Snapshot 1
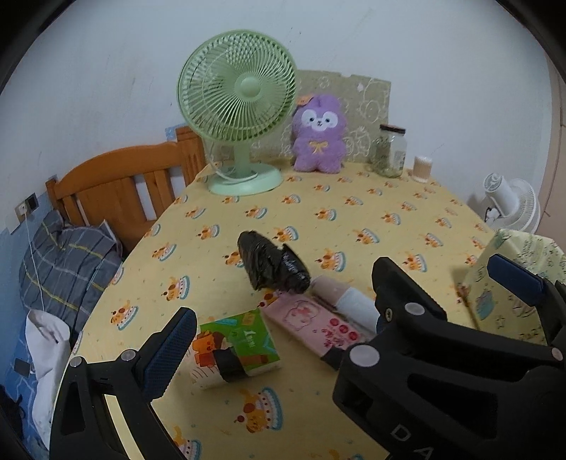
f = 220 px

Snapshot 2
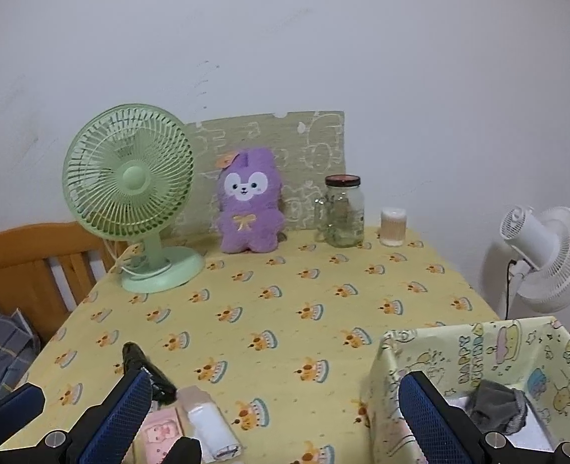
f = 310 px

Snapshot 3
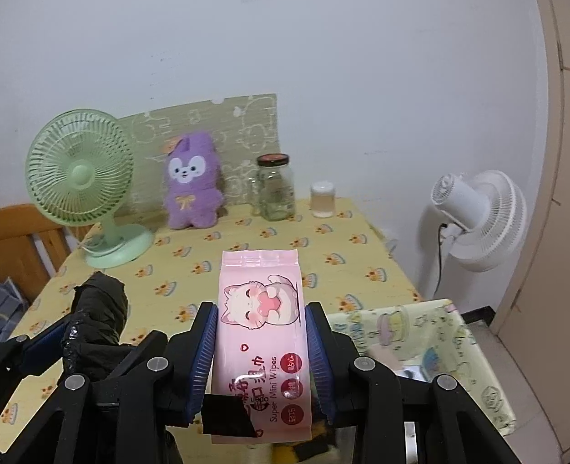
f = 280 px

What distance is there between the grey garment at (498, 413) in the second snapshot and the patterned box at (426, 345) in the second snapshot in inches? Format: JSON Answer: {"value_in": 3.6}
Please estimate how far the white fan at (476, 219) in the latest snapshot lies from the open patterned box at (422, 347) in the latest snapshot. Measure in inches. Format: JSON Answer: {"value_in": 20.5}
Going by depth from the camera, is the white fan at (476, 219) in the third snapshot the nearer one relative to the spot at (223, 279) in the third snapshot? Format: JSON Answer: {"value": false}
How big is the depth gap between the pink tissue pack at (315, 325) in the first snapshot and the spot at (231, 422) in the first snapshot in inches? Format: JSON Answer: {"value_in": 2.4}
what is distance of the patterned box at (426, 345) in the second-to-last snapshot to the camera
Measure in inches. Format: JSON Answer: {"value_in": 8.6}
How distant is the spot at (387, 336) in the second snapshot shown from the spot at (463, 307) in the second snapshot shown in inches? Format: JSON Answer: {"value_in": 10.4}
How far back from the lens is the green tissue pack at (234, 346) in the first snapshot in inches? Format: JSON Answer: {"value_in": 6.0}
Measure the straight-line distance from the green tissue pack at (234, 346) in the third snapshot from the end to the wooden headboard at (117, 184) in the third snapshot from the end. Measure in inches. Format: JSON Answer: {"value_in": 31.7}
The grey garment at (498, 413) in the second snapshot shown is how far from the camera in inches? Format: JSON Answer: {"value_in": 7.0}
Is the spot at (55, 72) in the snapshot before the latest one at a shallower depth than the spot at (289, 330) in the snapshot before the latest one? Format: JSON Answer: {"value": false}
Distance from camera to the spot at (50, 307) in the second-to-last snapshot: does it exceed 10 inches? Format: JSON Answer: {"value": true}
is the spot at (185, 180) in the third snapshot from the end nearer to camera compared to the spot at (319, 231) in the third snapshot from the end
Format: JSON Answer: {"value": false}
